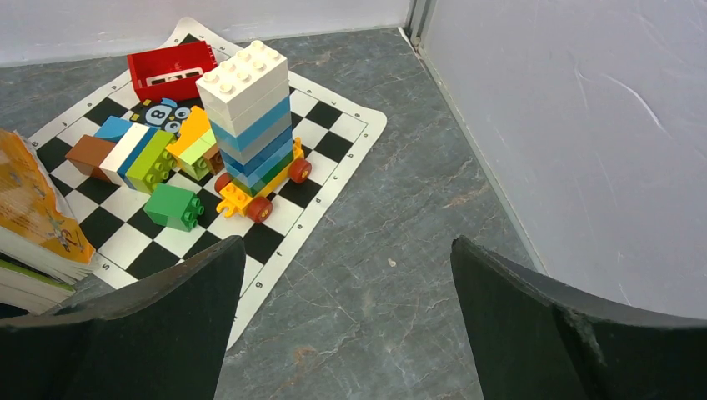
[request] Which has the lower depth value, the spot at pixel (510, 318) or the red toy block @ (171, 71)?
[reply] Should be the spot at pixel (510, 318).
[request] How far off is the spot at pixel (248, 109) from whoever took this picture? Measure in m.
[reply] I'd estimate 0.275 m.
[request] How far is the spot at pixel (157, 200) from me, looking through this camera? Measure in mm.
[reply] The spot at pixel (157, 200) sits about 350 mm away.
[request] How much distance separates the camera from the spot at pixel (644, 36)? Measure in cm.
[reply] It's 27.2 cm away.
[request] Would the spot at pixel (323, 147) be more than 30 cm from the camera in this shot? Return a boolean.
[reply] true
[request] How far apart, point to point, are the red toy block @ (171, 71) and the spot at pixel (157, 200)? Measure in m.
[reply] Close to 0.217 m.
